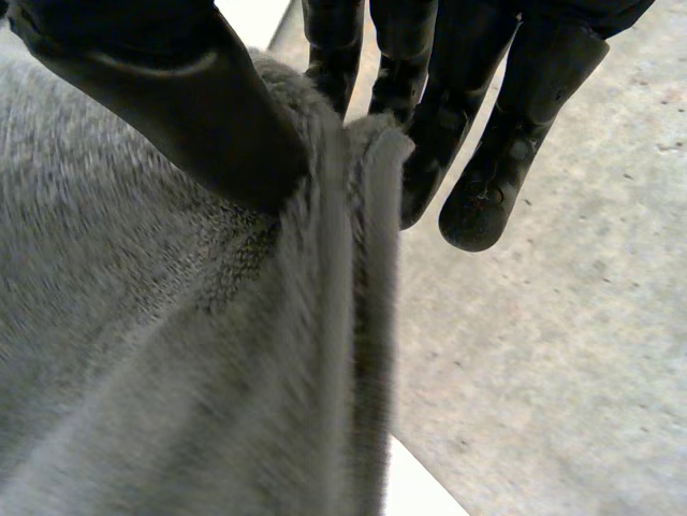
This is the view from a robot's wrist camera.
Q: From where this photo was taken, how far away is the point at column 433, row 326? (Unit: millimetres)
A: Close to 680 millimetres.
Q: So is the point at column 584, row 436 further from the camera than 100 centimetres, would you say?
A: No.
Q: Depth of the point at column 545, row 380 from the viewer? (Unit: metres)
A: Close to 0.584 metres.
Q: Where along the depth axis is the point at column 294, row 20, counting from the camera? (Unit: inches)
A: Around 33.0 inches.
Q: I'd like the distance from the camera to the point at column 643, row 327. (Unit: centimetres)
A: The camera is 52.6 centimetres from the point at column 643, row 327.
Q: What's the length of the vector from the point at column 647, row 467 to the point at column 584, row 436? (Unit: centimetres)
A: 7.0 centimetres or so.
